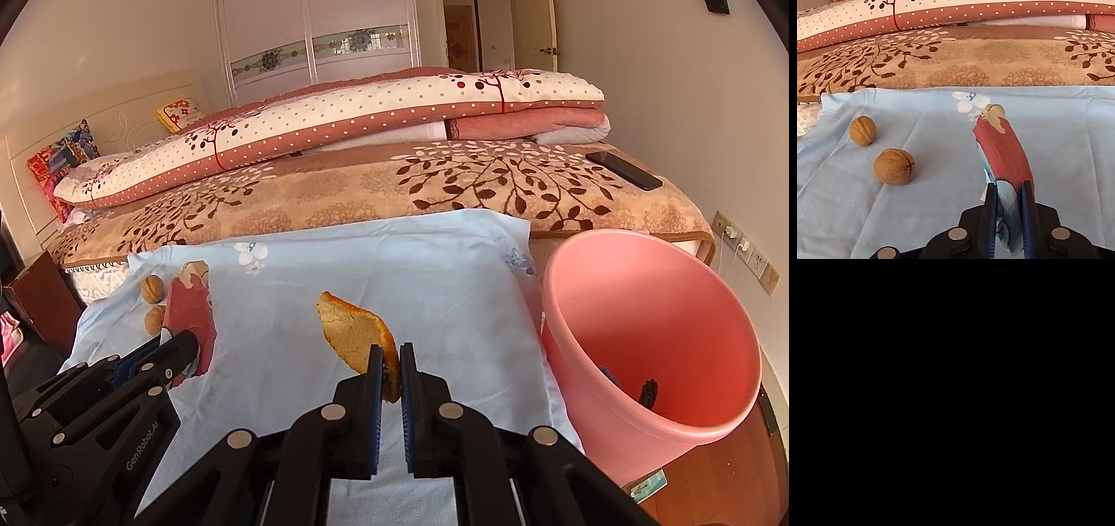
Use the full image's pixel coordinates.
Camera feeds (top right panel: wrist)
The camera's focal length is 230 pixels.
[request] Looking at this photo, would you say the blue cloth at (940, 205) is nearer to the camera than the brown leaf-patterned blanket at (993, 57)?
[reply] yes
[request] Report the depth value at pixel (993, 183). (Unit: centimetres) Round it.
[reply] 11 cm
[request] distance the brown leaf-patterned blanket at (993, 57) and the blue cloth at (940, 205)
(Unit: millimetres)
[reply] 291 mm
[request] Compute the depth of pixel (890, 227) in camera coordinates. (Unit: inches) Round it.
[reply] 7 in
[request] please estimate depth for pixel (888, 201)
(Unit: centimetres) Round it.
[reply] 20 cm
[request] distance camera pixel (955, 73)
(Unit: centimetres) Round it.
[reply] 38 cm
